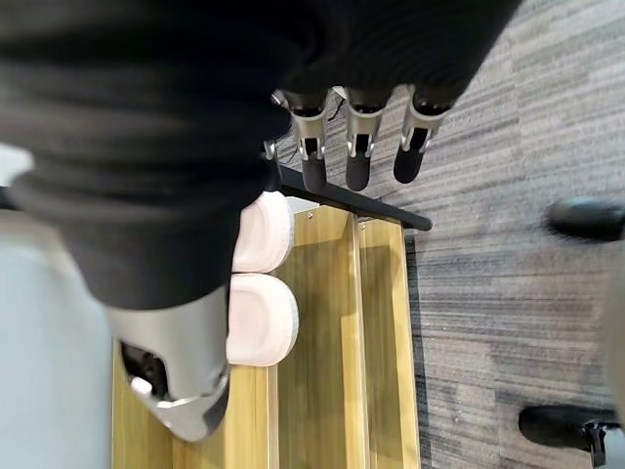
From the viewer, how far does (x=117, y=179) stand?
0.150ft

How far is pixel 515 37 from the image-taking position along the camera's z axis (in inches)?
22.68

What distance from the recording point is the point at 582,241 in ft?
1.640

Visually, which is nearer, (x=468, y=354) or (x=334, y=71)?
(x=334, y=71)

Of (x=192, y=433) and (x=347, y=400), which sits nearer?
(x=192, y=433)

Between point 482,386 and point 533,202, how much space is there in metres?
0.351

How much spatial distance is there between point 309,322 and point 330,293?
0.063 meters

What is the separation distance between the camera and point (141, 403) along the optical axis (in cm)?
39.0

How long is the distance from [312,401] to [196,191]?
49.9cm

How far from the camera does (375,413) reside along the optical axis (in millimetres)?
600

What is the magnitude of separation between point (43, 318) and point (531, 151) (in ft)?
2.602

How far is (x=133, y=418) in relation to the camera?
1.259 feet

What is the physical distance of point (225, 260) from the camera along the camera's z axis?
6.5 cm

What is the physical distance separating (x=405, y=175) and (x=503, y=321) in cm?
53.2

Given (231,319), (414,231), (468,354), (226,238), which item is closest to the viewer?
(226,238)

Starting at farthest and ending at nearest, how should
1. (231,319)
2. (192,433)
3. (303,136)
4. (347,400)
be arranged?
(347,400), (231,319), (303,136), (192,433)

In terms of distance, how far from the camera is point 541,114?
54.6cm

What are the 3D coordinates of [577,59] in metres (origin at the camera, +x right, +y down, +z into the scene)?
(0.481, -0.327, 0.514)

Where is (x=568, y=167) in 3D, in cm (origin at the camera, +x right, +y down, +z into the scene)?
(46.0, -13.8, 51.7)

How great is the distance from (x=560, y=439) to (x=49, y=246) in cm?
78.7

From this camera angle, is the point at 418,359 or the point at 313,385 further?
the point at 418,359

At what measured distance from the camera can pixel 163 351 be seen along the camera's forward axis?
0.066 metres

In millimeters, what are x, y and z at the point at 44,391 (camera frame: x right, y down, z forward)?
(-297, 167, 355)
